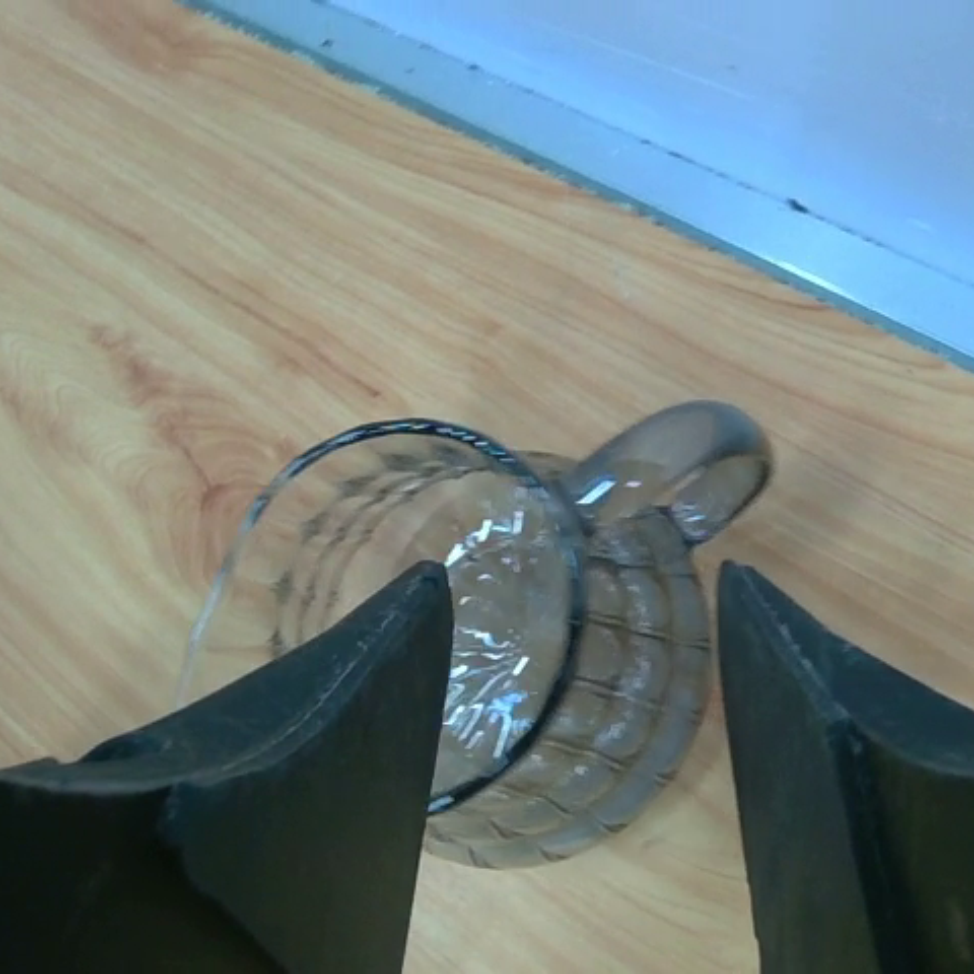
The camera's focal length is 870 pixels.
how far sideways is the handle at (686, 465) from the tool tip 2.7 cm to the right
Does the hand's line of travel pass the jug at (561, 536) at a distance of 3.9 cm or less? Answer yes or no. yes
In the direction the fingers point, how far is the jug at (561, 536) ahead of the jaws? 2.3 cm
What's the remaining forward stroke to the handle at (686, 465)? 3.7 cm
